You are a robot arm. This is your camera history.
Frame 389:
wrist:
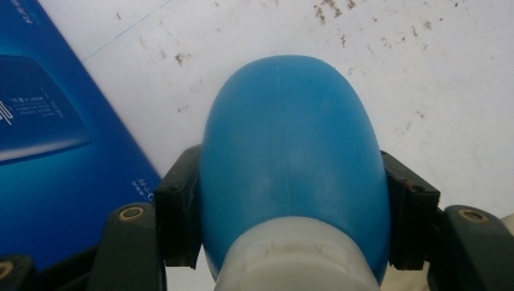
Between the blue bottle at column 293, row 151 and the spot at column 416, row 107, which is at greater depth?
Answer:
the spot at column 416, row 107
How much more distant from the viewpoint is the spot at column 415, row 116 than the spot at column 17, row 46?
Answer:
3.9 centimeters
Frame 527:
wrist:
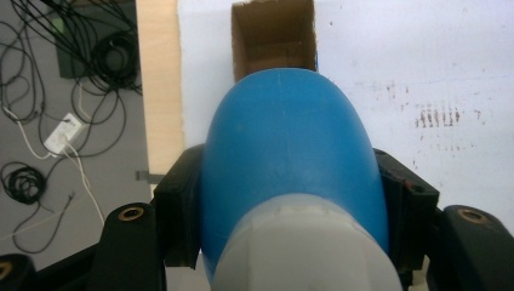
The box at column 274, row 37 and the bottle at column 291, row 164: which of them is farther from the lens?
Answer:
the box
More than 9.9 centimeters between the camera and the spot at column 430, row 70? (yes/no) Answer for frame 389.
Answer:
yes
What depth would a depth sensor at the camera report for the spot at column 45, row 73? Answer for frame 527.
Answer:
125.2 centimeters
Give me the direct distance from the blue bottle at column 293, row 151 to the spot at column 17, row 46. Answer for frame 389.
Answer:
21.1 centimeters
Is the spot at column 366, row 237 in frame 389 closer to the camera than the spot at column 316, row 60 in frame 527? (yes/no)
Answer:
yes
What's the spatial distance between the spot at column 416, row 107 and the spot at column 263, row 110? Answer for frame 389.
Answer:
18.4 centimeters
